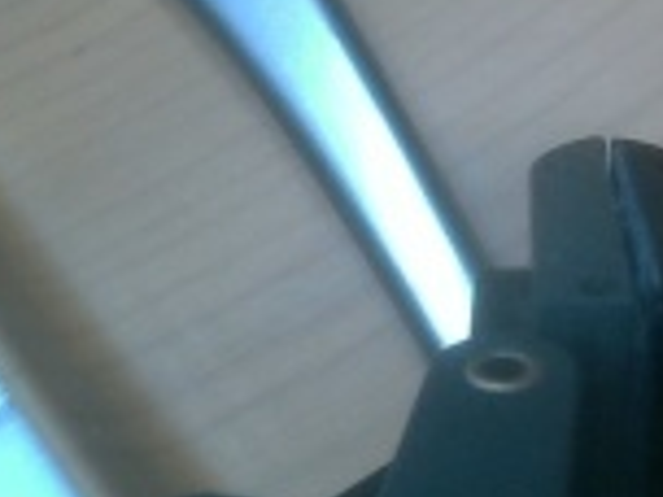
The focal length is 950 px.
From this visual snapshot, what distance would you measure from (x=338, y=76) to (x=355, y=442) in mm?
44

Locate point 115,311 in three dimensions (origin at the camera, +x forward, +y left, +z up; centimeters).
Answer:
(12.2, 2.5, -0.7)

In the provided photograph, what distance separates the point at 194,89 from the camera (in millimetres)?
125

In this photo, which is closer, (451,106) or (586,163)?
(586,163)

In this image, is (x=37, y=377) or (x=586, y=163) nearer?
(x=586, y=163)

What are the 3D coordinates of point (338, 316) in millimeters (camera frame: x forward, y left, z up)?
(117, -1, -8)

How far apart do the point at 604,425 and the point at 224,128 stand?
0.067 metres

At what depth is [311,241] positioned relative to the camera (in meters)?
0.119

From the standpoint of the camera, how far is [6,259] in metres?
0.123

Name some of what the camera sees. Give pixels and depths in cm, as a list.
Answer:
- metal utensil handle [276, 50]: 12.1 cm

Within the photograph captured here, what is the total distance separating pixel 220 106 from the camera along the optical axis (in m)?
0.124

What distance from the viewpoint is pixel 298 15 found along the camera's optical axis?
0.397 ft

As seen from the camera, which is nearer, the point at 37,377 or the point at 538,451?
the point at 538,451

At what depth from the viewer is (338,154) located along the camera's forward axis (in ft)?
0.385

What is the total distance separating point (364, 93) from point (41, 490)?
0.199ft

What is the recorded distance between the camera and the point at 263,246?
120 millimetres

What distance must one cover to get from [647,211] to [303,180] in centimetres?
5.0

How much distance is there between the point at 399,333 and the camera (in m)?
0.116
